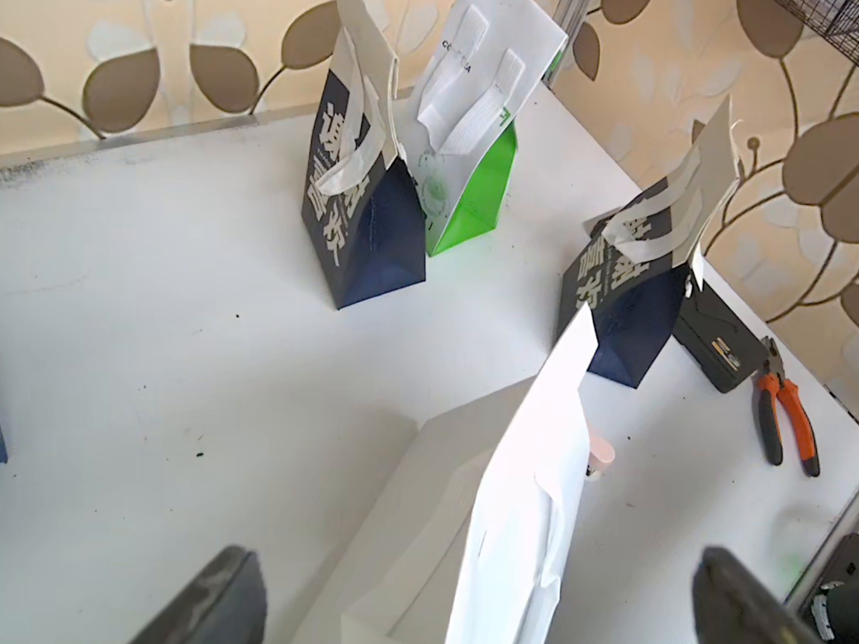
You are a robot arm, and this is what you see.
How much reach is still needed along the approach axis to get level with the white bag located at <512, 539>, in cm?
Approximately 13.5 centimeters.
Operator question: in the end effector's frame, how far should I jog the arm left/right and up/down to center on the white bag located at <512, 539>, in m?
Right 0.018 meters / down 0.164 meters.
